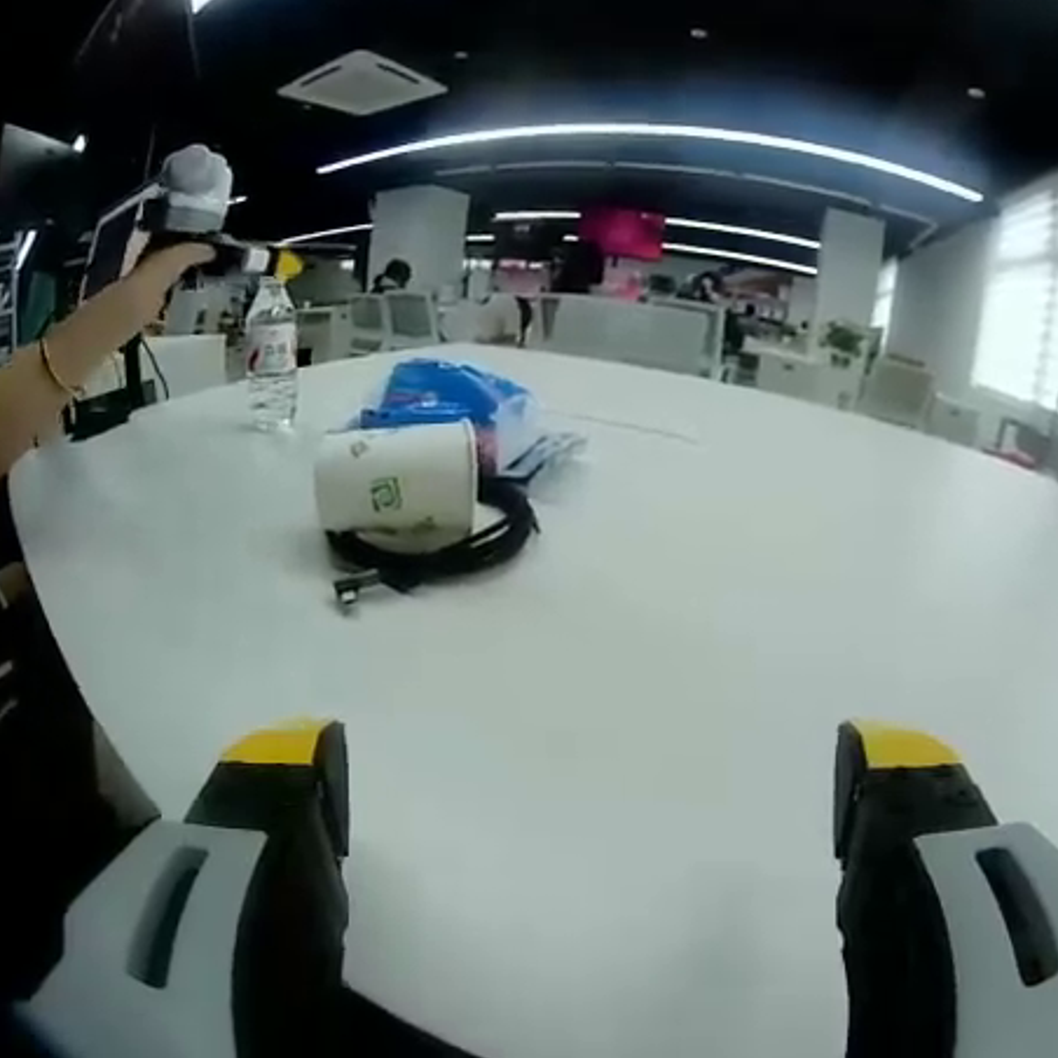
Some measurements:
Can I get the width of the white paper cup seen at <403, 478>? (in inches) 2.2 inches
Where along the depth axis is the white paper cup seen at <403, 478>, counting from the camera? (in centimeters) 24.5 centimeters
